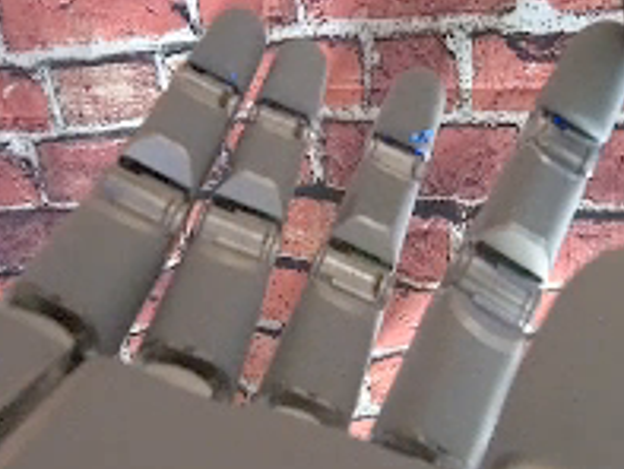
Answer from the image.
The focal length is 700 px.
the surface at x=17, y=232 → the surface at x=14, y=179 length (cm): 5.6
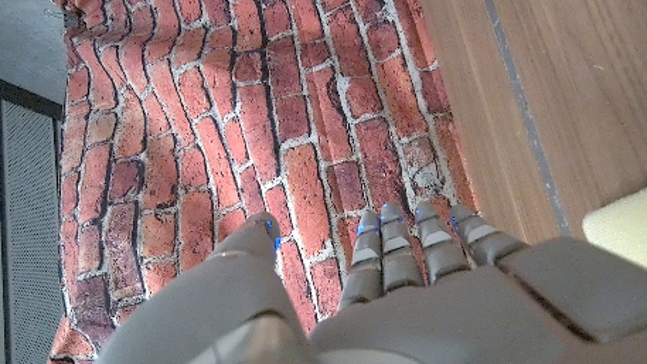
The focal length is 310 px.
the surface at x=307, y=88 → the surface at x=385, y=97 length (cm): 15.2
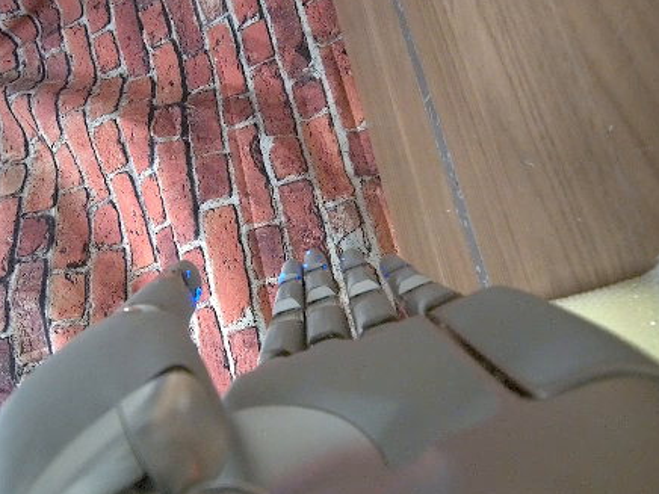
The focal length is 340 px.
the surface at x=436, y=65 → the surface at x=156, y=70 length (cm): 67.3
